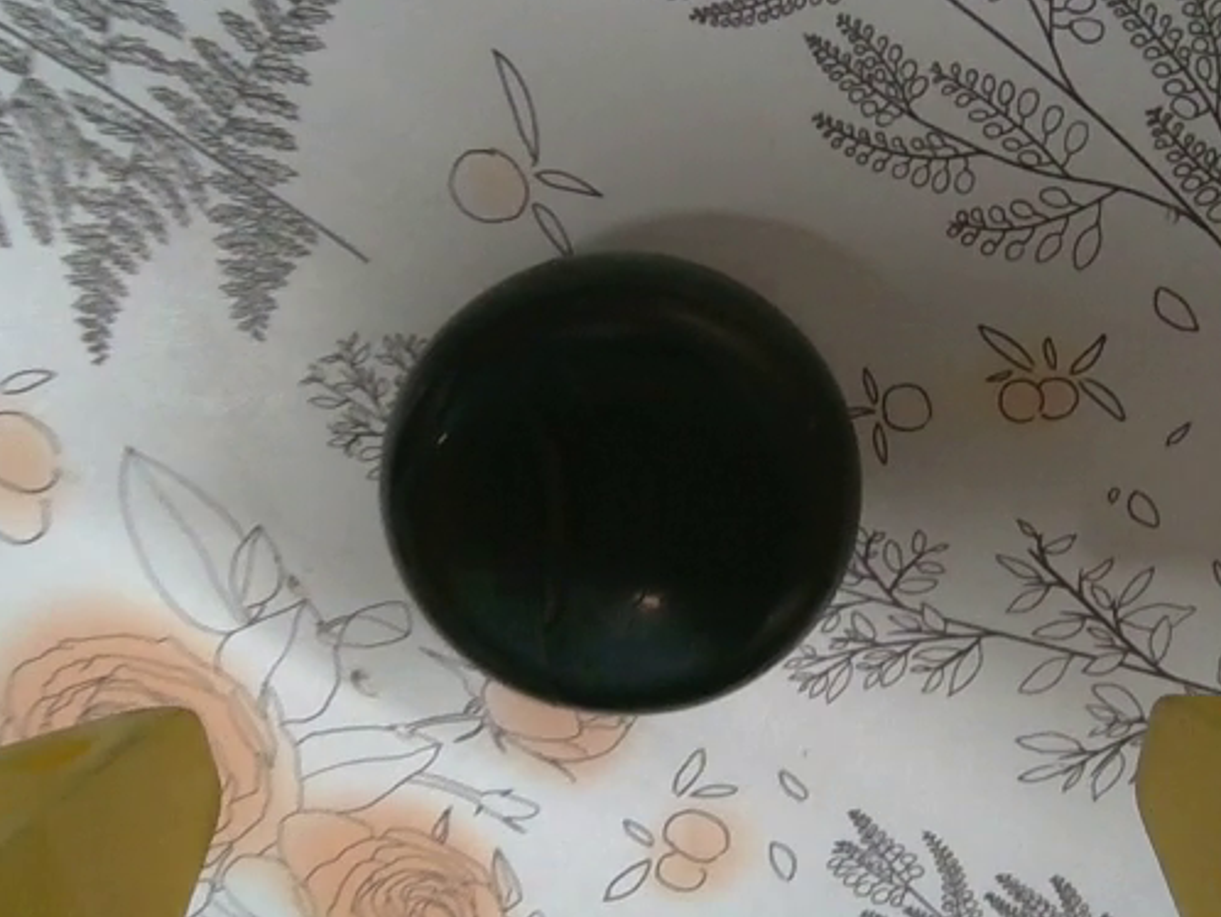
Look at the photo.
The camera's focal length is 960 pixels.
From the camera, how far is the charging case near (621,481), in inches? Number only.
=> 3.7
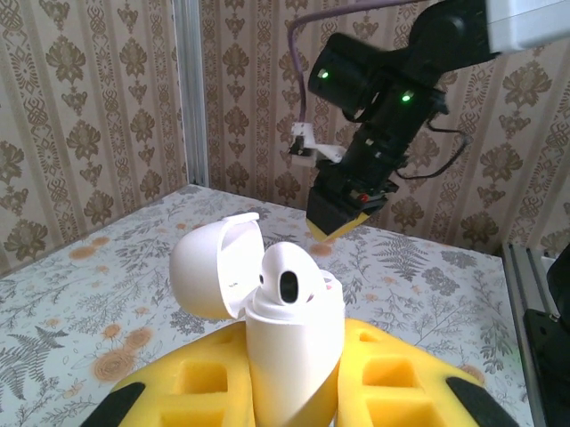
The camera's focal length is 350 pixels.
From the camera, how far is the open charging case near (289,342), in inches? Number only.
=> 2.5
